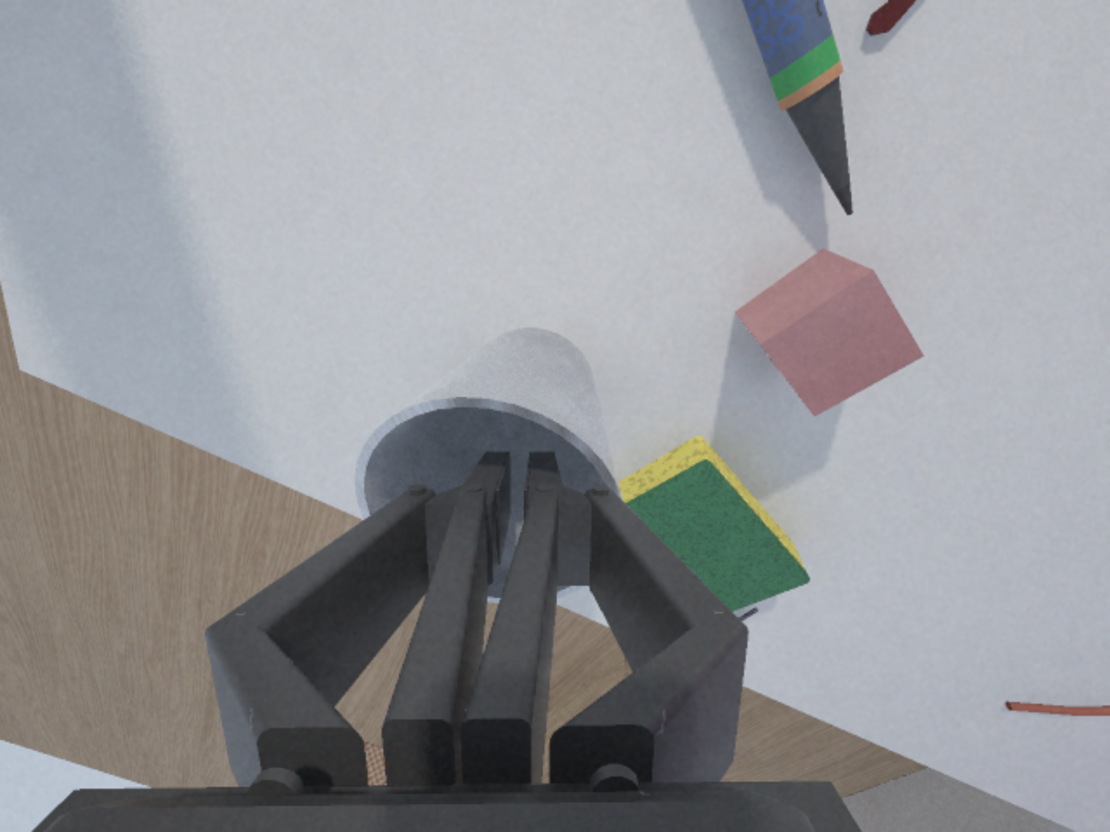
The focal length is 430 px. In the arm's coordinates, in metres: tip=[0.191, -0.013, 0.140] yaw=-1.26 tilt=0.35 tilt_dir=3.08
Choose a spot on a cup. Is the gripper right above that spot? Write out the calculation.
Cup: pixel (462, 435)
Going straight down, the gripper lands at: (543, 400)
Gap right in the picture ~ -0.034 m
Gap up in the picture ~ -0.006 m
Picture right, in the arm's axes = (cos(yaw), sin(yaw)) = (cos(-1.26), sin(-1.26)) = (0.306, -0.952)
Picture up, in the arm's axes = (-sin(yaw), cos(yaw)) = (0.952, 0.306)
Move = gap right * picture right + gap up * picture up = -0.034 * (0.306, -0.952) + (-0.006) * (0.952, 0.306) = (-0.016, 0.031) m
New position = tip + move = (0.191, -0.013) + (-0.016, 0.031) = (0.175, 0.018) m
Distance to move = sqrt((-0.016)**2 + 0.031**2) = 0.035 m
Lined up (within 0.02 m)? 0.035 >= 0.02, so no
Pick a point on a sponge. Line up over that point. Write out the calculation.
Sponge: pixel (715, 526)
Going straight down, the gripper lands at: (543, 400)
Gap right in the picture ~ 0.089 m
Gap up in the picture ~ -0.051 m
Picture right, in the arm's axes = (cos(yaw), sin(yaw)) = (cos(-1.26), sin(-1.26)) = (0.306, -0.952)
Picture up, in the arm's axes = (-sin(yaw), cos(yaw)) = (0.952, 0.306)
Move = gap right * picture right + gap up * picture up = 0.089 * (0.306, -0.952) + (-0.051) * (0.952, 0.306) = (-0.021, -0.100) m
New position = tip + move = (0.191, -0.013) + (-0.021, -0.100) = (0.170, -0.113) m
Distance to move = sqrt((-0.021)**2 + (-0.100)**2) = 0.102 m
Lined up before moving (within 0.02 m)? 0.102 >= 0.02, so no
